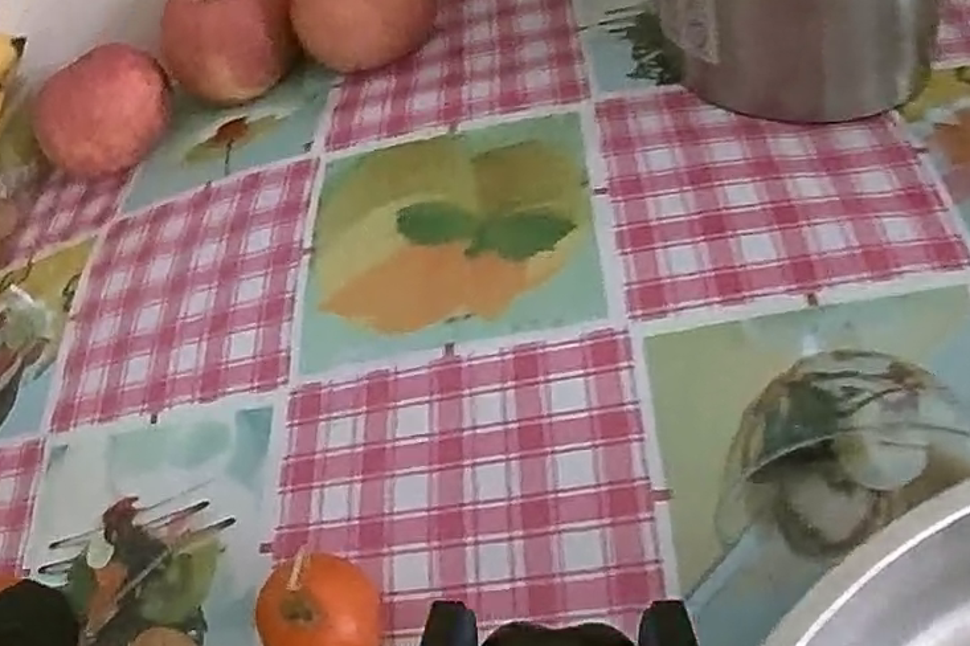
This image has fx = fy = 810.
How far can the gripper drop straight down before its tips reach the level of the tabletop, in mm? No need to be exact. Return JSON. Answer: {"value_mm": 89}
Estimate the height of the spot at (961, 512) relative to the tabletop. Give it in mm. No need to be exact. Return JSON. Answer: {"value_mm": 33}
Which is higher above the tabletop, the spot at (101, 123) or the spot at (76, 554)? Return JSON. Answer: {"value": "spot at (101, 123)"}
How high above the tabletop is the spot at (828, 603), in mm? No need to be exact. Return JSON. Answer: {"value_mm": 33}
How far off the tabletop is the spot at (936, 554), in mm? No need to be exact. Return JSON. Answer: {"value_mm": 26}
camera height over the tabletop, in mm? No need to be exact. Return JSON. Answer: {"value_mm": 217}
